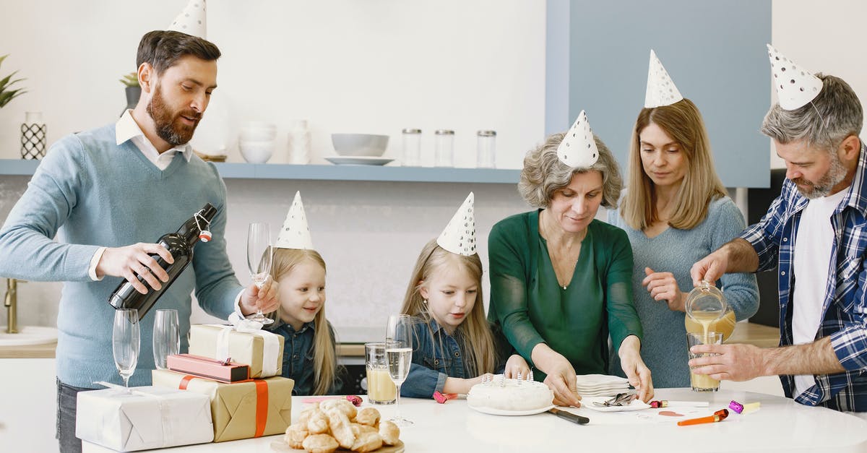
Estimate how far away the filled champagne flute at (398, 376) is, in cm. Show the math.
Edge pixels: (399, 314), (398, 425)
True size ≈ 22.4 cm
Size in the image = √((399 - 398)² + (425 - 314)²) = 111 px
Focal length ≈ 850 px
Depth = focal length · true size / size in the image = 850 · 22.4 / 111 = 171.5 cm
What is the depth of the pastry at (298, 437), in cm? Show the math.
Edge pixels: (296, 423), (296, 449)
True size ≈ 4.4 cm
Size in the image = 449 - 423 = 26 px
Depth = focal length · true size / size in the image = 850 · 4.4 / 26 = 143.8 cm
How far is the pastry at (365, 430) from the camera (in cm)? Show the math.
Edge pixels: (352, 431), (378, 431)
True size ≈ 4.4 cm
Size in the image = 378 - 352 = 26 px
Depth = focal length · true size / size in the image = 850 · 4.4 / 26 = 143.8 cm
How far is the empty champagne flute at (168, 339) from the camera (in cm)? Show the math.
Edge pixels: (166, 309), (166, 369)
True size ≈ 11.8 cm
Size in the image = 369 - 309 = 60 px
Depth = focal length · true size / size in the image = 850 · 11.8 / 60 = 167.2 cm
